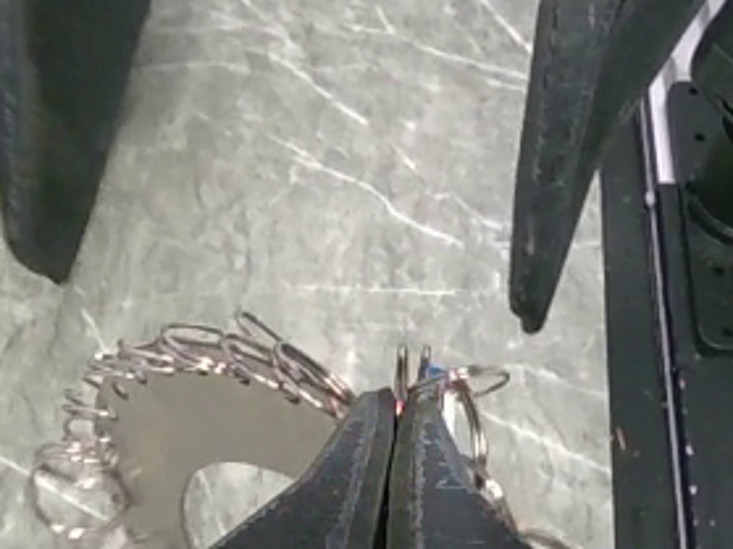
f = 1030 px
hey which is further back, the surface at [500, 103] or the surface at [463, 518]
Options: the surface at [463, 518] | the surface at [500, 103]
the surface at [500, 103]
Would you say the surface at [9, 1] is behind the surface at [295, 300], depth-wise, from the camera's view?
Options: Yes | No
No
Need depth of the surface at [11, 450] from the camera.
Options: 47.6 centimetres | 80.2 centimetres | 16.8 centimetres | 28.3 centimetres
47.6 centimetres
What's the straight distance from the surface at [195, 82] over to the surface at [350, 90]?
Options: 9.3 centimetres | 6.4 centimetres
9.3 centimetres
At what distance from the camera does the surface at [195, 82] appear?
Options: 62.8 centimetres | 115.2 centimetres
62.8 centimetres
how far is the surface at [11, 450] from the surface at [463, 518] in real life
Options: 11.3 centimetres | 41.9 centimetres | 21.8 centimetres
41.9 centimetres
